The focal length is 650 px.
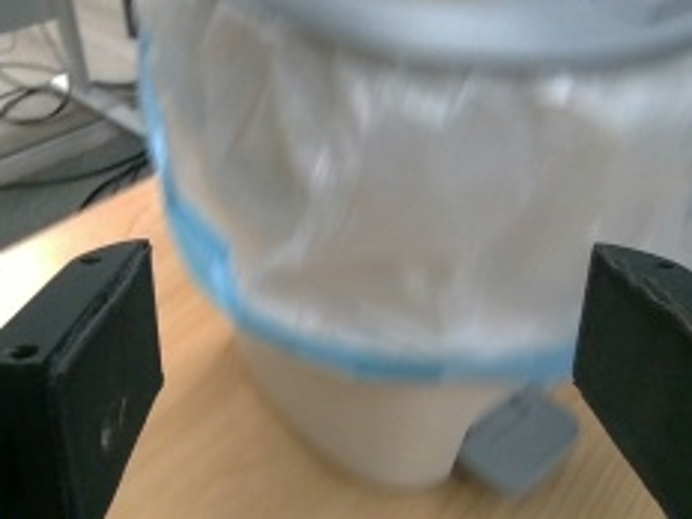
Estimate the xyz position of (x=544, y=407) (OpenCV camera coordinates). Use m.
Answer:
(0.109, 0.082, 0.356)

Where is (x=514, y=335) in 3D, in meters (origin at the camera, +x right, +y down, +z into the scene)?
(0.058, 0.026, 0.224)

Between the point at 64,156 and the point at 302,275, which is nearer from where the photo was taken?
the point at 302,275

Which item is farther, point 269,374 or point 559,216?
point 269,374

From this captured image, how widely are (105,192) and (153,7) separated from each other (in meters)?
1.476

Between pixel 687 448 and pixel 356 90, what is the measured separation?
13.9cm

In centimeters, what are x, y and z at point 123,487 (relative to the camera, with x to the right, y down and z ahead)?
(-11.9, 12.2, 33.7)

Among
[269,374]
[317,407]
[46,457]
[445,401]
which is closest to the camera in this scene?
[46,457]

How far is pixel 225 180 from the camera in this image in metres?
0.241

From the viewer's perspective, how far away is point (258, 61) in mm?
210

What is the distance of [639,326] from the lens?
0.091 m

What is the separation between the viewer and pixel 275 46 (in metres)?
0.203

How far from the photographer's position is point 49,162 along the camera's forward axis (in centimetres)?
171.9

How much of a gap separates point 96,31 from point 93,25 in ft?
0.168

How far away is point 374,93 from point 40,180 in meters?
1.679

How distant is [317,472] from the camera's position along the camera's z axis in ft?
1.151

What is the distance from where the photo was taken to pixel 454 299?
0.216 meters

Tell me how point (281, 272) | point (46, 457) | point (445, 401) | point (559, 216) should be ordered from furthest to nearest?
point (445, 401)
point (281, 272)
point (559, 216)
point (46, 457)

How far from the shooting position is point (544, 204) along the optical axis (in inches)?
7.88

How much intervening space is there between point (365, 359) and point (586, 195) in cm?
8.9

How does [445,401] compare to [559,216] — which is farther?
[445,401]

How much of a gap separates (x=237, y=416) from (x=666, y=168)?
0.267 metres

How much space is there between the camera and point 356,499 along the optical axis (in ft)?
1.114
